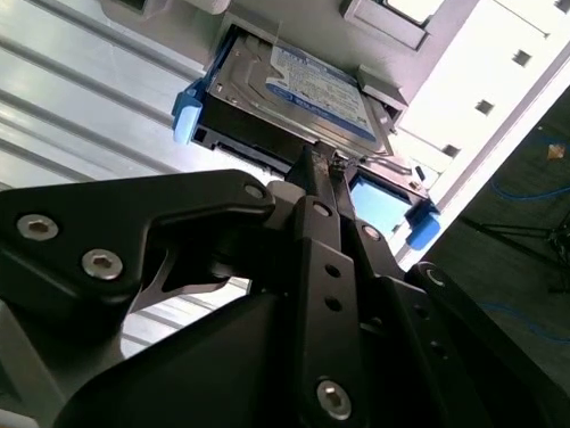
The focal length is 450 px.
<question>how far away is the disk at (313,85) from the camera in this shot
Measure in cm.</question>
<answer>23.5 cm</answer>
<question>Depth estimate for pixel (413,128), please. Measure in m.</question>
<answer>0.334 m</answer>
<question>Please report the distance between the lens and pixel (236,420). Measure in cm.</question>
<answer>6.3 cm</answer>
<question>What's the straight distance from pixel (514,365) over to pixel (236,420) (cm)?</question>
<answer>6.5 cm</answer>
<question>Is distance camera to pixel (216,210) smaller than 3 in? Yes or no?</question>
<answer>No</answer>
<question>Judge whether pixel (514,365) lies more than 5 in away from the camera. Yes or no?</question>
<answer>No</answer>
